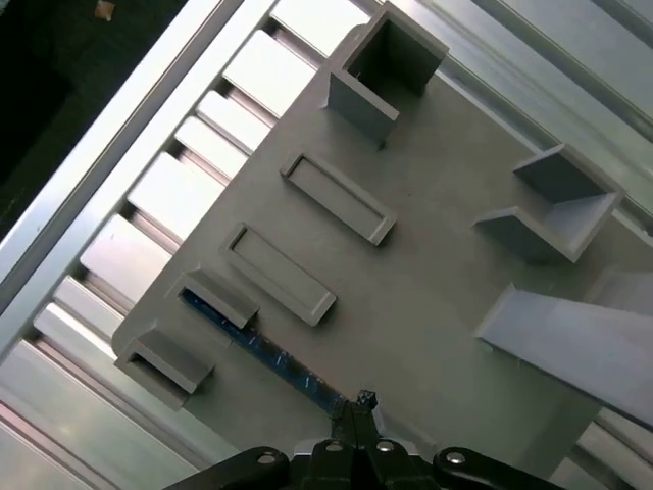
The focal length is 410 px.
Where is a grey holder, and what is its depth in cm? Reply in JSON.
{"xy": [579, 196], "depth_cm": 18.0}
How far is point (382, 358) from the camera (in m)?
0.20
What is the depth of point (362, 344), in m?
0.20
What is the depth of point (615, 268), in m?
0.20
